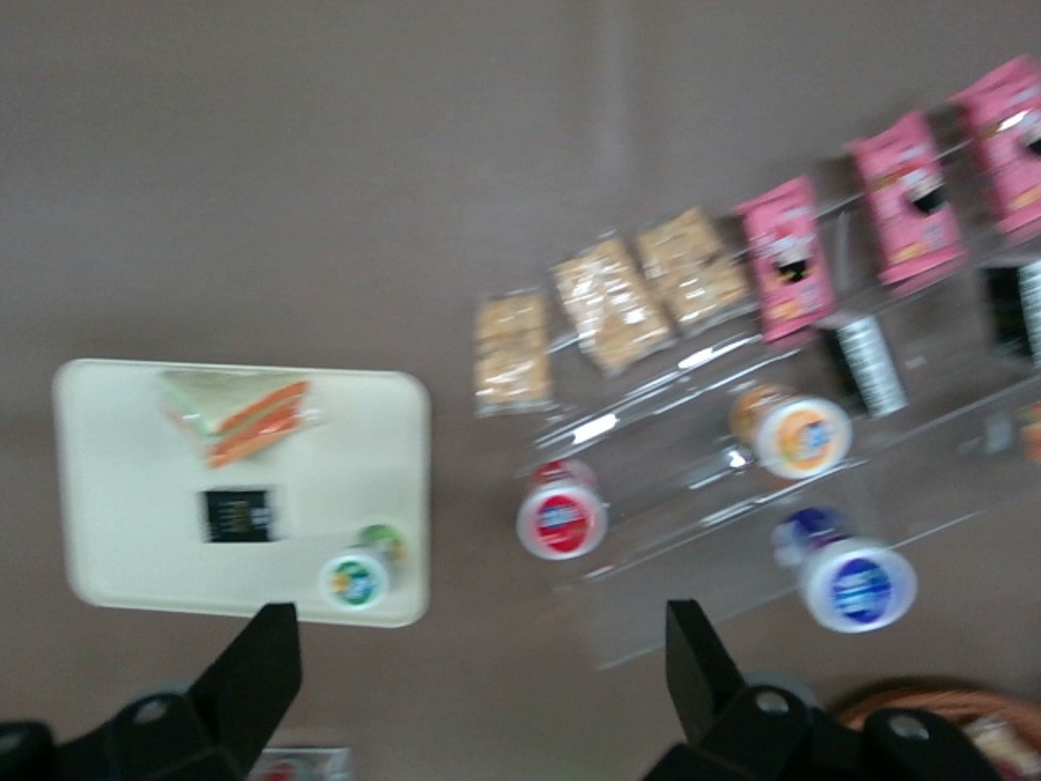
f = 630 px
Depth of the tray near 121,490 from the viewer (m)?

0.652 m from the camera.

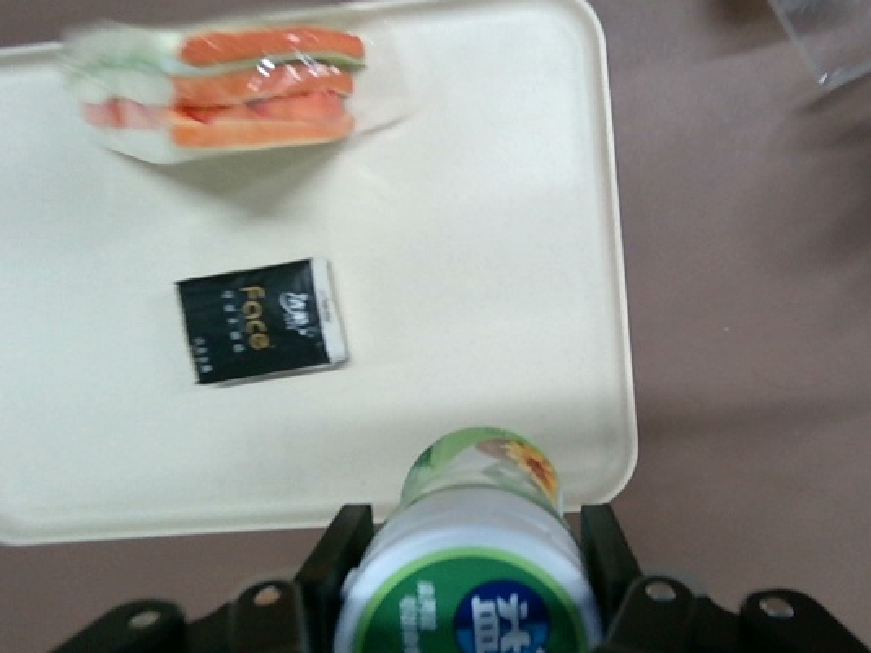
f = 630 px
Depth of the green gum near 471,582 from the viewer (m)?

0.117 m from the camera.

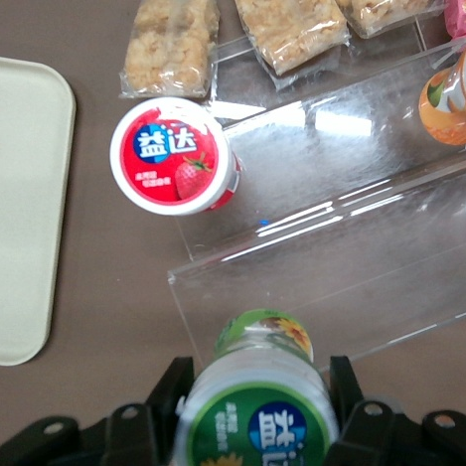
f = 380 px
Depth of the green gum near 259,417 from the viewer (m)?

0.115 m from the camera.

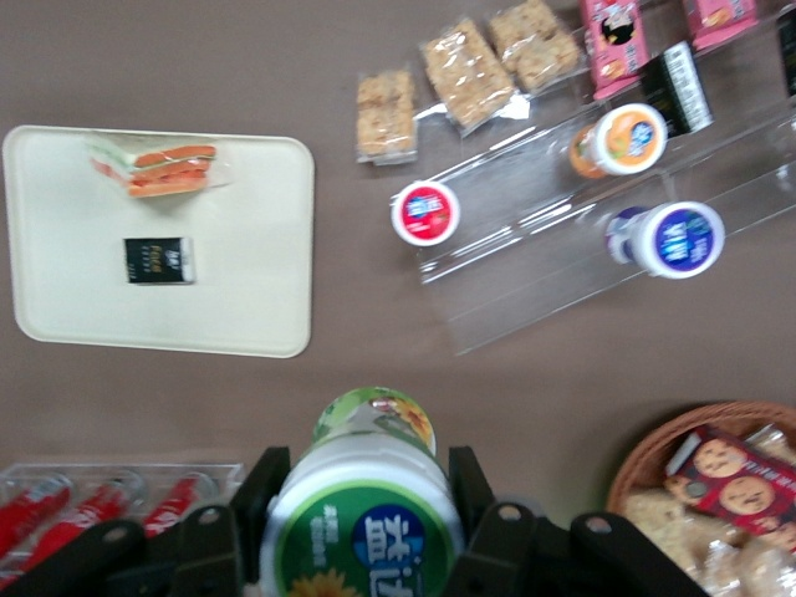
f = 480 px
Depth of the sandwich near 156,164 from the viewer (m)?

0.501 m from the camera.

